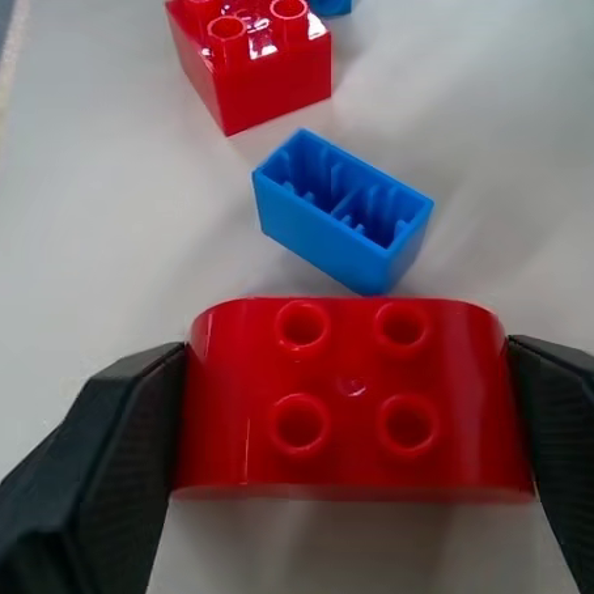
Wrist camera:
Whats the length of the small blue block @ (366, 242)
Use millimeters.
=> 36 millimeters.
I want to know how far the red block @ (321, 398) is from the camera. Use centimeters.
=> 7.9 centimeters.
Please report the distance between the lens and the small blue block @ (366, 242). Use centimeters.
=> 9.6 centimeters.
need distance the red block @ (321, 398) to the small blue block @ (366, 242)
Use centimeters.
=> 3.2 centimeters.
